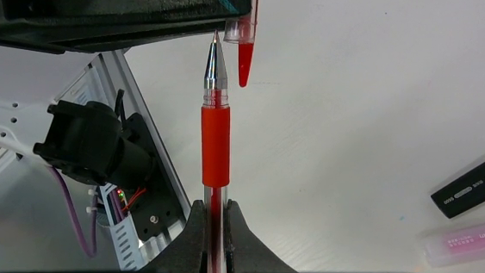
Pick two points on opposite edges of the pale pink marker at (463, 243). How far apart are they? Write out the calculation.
True size ~ 2.5 cm
Opposite edges: (461, 230), (467, 261)
Size in pixels = sqrt((467 - 461)**2 + (261 - 230)**2) = 32 px
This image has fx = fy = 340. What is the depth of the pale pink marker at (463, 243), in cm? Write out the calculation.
Distance from the camera = focal length * true size / size in pixels = 340 * 2.5 / 32 = 26.6 cm
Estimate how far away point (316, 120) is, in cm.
37.7
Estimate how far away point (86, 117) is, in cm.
36.4
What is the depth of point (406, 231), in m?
0.297
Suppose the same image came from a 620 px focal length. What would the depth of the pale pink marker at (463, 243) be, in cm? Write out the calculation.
Distance from the camera = focal length * true size / size in pixels = 620 * 2.5 / 32 = 48.4 cm
